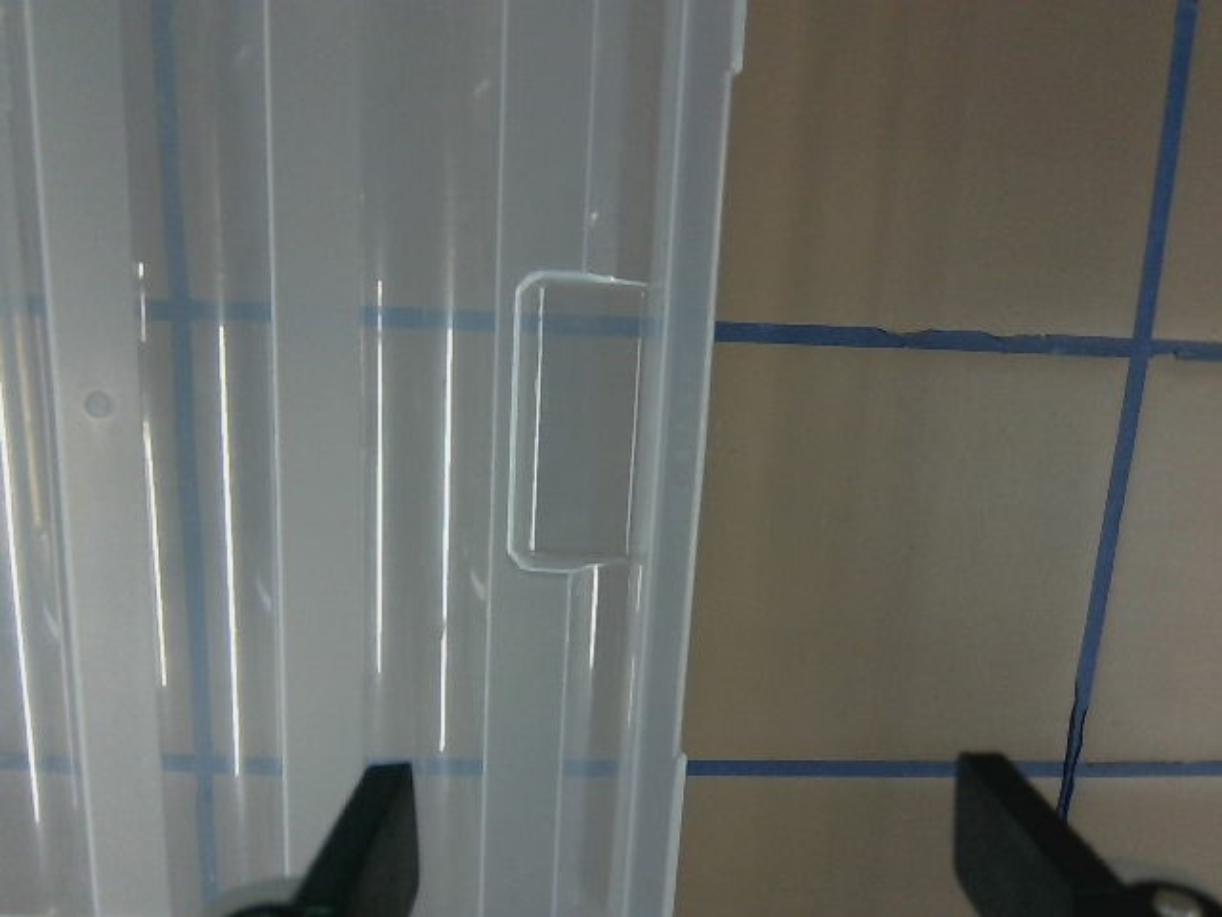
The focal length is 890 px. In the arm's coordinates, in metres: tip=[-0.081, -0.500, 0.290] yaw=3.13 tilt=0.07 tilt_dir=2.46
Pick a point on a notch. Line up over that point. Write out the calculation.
Notch: at (573, 421)
Where the gripper would land: (635, 596)
Offset right in the picture ≈ -0.016 m
Offset up in the picture ≈ 0.033 m
Picture right, in the arm's axes = (cos(yaw), sin(yaw)) = (cos(3.13), sin(3.13)) = (-1.000, 0.012)
Picture up, in the arm's axes = (-sin(yaw), cos(yaw)) = (-0.012, -1.000)
Move = offset right × picture right + offset up × picture up = -0.016 × (-1.000, 0.012) + 0.033 × (-0.012, -1.000) = (0.016, -0.033) m
New position = tip + move = (-0.081, -0.500) + (0.016, -0.033) = (-0.065, -0.533) m
Length of the move = √(0.016² + (-0.033)²) = 0.037 m
Lined up already (within 0.02 m)? 0.037 ≥ 0.02, so no
